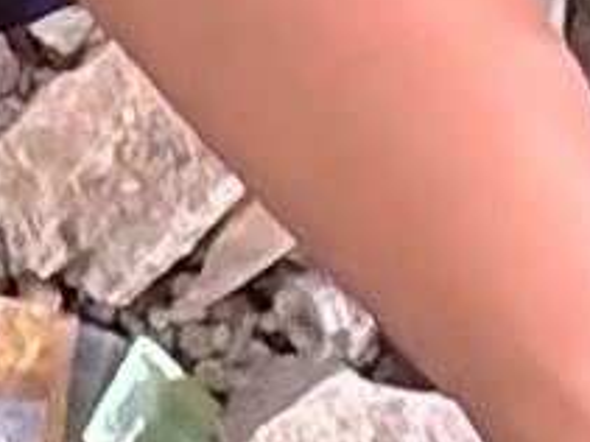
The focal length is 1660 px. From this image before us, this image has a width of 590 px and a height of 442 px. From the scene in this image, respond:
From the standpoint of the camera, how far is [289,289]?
67.5cm

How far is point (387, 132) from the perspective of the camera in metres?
0.280

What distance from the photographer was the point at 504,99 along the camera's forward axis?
0.277 meters

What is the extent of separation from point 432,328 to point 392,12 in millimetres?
54

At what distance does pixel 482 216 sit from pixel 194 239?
0.405m

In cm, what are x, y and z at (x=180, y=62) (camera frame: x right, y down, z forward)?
(-2.0, -2.8, 29.4)

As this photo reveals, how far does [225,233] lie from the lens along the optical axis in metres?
0.680

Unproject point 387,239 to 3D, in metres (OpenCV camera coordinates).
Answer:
(0.016, 0.003, 0.286)

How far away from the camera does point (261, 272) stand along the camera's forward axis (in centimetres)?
68.4

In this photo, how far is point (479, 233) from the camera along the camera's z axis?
0.910 ft

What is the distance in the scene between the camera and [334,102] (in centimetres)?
28.2

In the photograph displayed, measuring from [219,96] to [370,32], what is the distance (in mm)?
31

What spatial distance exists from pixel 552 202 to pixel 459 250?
17mm

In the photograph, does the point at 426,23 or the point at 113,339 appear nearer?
the point at 426,23

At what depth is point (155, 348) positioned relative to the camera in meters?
0.674

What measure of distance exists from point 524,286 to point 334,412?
1.250ft

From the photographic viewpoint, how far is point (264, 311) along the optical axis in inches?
26.89

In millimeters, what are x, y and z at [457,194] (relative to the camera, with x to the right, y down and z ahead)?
(27, -4, 278)

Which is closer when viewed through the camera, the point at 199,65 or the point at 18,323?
the point at 199,65

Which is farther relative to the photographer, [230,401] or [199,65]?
[230,401]

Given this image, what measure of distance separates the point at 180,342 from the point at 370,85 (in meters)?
0.418
